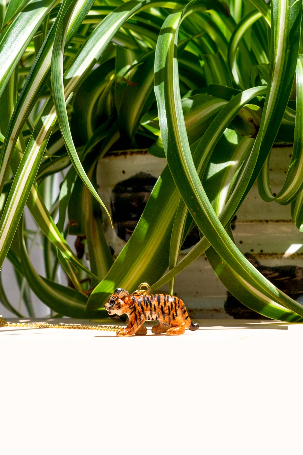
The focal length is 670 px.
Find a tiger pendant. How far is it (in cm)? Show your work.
Pixel: (149, 312)
Edge pixels: (105, 304), (198, 324)
Size in the image = √((198 − 105)² + (324 − 304)²) = 95 px
True size ≈ 3.1 cm
Depth = focal length × true size ÷ size in the image = 670 × 3.1 ÷ 95 = 21.9 cm
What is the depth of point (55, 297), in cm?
26.0
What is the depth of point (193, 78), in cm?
28.1
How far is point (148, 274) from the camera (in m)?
0.232
